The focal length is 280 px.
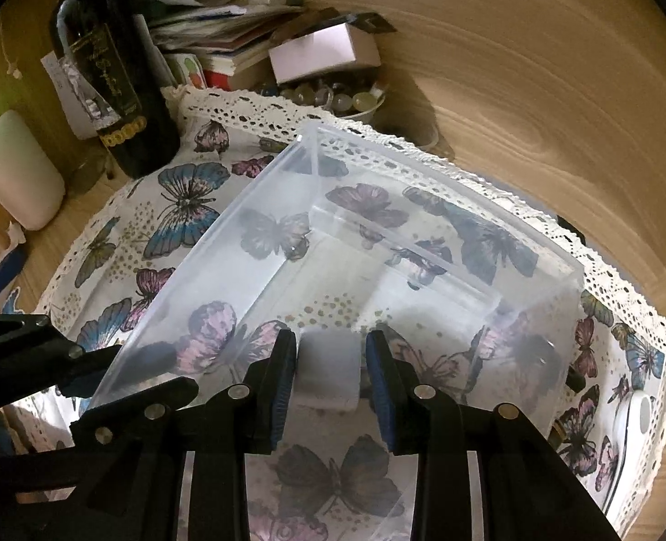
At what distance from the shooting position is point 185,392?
0.097 m

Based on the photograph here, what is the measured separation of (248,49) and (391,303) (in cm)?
22.0

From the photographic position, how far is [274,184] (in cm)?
12.5

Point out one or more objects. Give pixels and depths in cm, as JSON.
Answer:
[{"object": "small whitish block", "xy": [330, 370], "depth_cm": 10.8}]

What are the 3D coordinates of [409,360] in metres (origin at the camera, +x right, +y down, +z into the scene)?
(0.045, 0.052, 0.153)

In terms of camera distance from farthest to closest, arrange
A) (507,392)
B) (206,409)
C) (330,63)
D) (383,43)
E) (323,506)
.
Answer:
(383,43) > (330,63) > (507,392) > (323,506) > (206,409)

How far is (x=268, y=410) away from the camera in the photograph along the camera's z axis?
0.071 metres

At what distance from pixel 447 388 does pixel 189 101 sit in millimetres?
304

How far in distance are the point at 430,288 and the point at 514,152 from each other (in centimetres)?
17.6

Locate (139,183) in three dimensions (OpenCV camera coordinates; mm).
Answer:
(-178, -81, 206)

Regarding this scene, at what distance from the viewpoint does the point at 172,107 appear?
20.3cm

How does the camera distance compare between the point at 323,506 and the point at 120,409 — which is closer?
the point at 120,409

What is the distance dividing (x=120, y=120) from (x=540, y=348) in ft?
1.232

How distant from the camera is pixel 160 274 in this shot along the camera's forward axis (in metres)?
0.169

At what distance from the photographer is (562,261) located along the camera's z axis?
0.341 feet

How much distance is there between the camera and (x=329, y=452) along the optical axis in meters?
0.129

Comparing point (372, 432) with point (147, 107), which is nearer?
point (372, 432)

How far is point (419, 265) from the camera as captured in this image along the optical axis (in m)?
0.179
